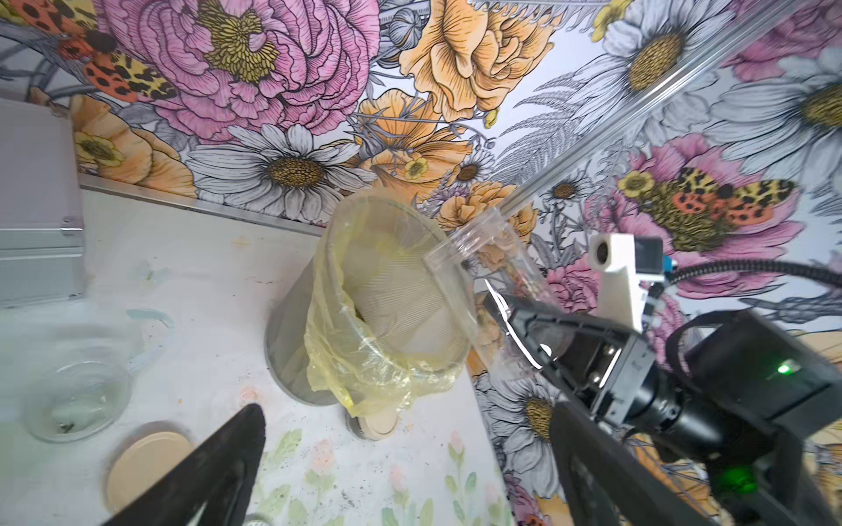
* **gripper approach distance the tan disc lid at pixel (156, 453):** 16cm
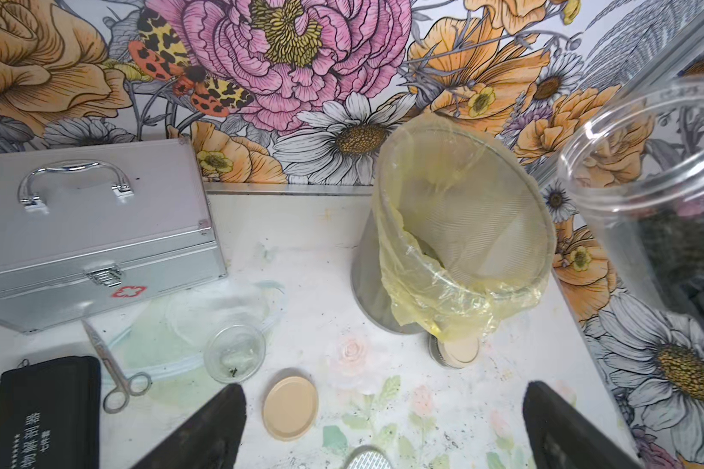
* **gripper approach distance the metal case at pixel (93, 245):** 23cm
